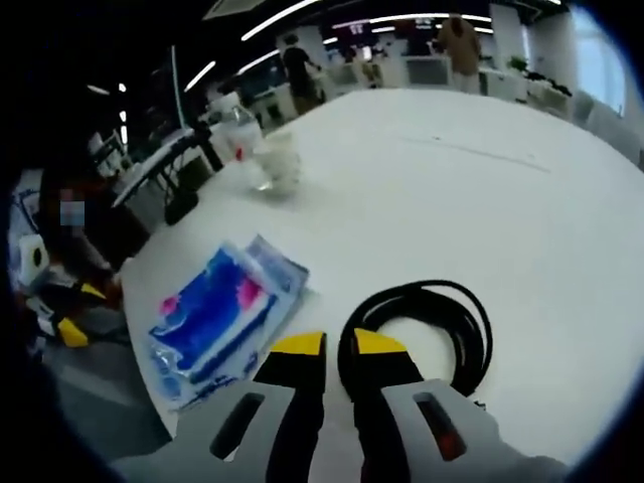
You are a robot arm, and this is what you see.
The estimated depth of the spot at (246, 75) from the camera is 3.1 meters.
The z-distance from the camera to the spot at (481, 218) is 0.2 meters.
Along the camera's viewing axis, the spot at (248, 69) is 3.1 meters out.
As for the spot at (391, 257) and the spot at (299, 74), the farther away is the spot at (299, 74).
The camera depth at the spot at (356, 75) is 2.1 meters.
